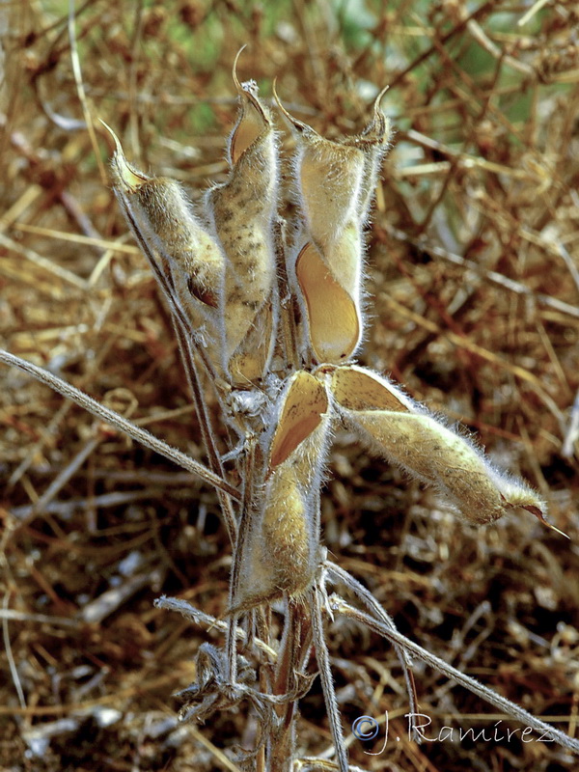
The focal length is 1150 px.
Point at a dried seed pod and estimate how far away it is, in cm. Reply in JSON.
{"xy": [247, 238], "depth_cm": 18.3}
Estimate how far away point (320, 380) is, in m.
0.182
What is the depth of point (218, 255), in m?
0.185
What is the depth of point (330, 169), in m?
0.182
